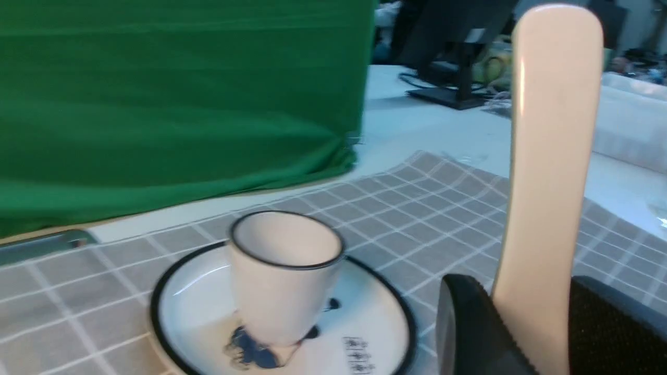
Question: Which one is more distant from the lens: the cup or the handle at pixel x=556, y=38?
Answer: The cup

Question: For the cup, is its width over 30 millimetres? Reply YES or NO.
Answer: YES

